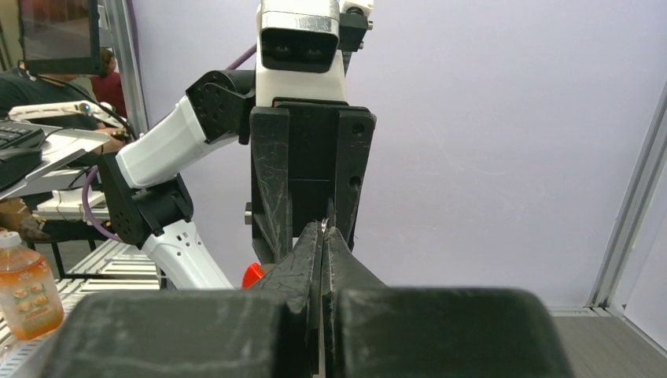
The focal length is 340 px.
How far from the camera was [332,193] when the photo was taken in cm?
20.9

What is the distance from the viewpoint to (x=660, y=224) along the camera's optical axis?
0.685 m

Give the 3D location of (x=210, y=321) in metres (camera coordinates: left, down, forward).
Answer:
(0.011, 0.012, 0.033)

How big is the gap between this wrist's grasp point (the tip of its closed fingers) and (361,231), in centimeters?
61.0

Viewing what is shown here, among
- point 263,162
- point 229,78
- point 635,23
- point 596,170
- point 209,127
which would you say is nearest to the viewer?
point 263,162

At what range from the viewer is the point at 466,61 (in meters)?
0.629

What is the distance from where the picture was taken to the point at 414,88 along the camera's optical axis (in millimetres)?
646

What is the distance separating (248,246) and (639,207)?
0.840 metres

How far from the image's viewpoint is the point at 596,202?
0.731 metres

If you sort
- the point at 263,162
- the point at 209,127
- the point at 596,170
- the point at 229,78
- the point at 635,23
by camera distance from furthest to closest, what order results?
the point at 596,170, the point at 635,23, the point at 209,127, the point at 229,78, the point at 263,162

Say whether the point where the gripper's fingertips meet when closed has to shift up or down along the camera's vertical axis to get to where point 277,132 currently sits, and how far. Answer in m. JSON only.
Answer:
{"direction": "up", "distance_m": 0.052}

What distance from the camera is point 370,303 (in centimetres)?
3.4

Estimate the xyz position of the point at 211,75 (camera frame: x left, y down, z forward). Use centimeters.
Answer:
(10.6, -10.6, 30.5)

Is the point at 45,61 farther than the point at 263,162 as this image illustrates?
Yes

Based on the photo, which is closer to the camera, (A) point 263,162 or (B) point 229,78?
(A) point 263,162

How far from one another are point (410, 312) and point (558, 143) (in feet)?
2.637

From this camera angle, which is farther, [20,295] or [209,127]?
[20,295]

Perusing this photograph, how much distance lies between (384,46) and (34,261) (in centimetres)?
74.5

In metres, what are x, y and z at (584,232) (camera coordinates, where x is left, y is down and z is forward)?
(-0.574, 0.089, 0.756)

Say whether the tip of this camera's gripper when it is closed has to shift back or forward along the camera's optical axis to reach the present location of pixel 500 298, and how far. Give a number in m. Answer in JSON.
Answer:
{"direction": "back", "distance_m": 0.115}

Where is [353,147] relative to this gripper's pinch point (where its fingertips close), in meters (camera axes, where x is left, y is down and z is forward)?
(-0.017, -0.045, 0.052)

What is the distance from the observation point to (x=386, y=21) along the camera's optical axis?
605mm

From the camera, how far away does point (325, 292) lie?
0.081 m

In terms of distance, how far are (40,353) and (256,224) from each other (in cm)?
66.3

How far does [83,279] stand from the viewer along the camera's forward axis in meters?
0.812

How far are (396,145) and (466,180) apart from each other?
170 millimetres

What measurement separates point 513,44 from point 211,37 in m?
0.549
